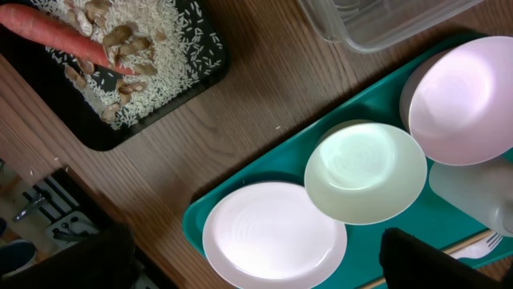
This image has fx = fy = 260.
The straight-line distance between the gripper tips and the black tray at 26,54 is 328 mm.
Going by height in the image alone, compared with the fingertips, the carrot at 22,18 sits higher.
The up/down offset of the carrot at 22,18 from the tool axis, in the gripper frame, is 72 mm up.
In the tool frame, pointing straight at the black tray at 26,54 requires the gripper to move up.
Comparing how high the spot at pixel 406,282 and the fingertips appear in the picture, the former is lower.
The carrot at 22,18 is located 310 mm from the end effector's fingertips.
